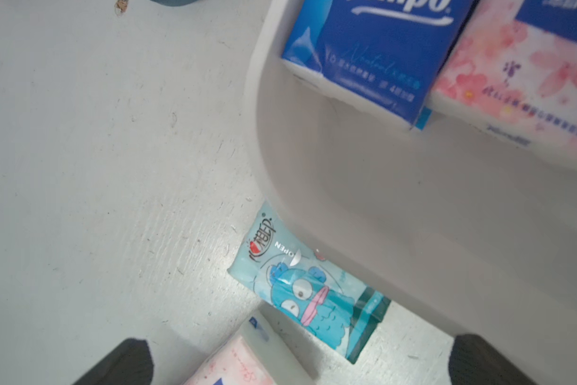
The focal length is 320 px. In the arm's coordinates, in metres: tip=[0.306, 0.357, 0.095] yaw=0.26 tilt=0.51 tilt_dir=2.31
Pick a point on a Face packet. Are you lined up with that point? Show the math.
Face packet: pixel (299, 282)
Going straight down, the gripper lands at: (315, 276)
Offset right in the image: about -0.007 m
Offset up in the image: about -0.004 m
Image right, in the arm's axes = (cos(yaw), sin(yaw)) = (cos(0.26), sin(0.26)) = (0.966, 0.257)
Image up, in the arm's axes = (-sin(yaw), cos(yaw)) = (-0.257, 0.966)
Move = offset right * image right + offset up * image up = -0.007 * (0.966, 0.257) + (-0.004) * (-0.257, 0.966) = (-0.006, -0.006) m
Goal = tip + move = (0.306, 0.357) + (-0.006, -0.006) = (0.300, 0.351) m
Distance to move = sqrt((-0.006)^2 + (-0.006)^2) = 0.008 m
Lined up (within 0.02 m)? 0.008 < 0.02, so yes
